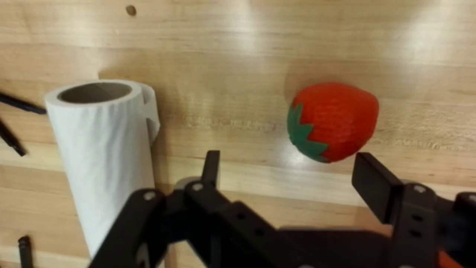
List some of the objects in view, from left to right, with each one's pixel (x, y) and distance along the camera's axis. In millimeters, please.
black pen: [12, 101]; 207 mm
white paper towel roll: [105, 131]; 154 mm
red toy strawberry: [328, 122]; 137 mm

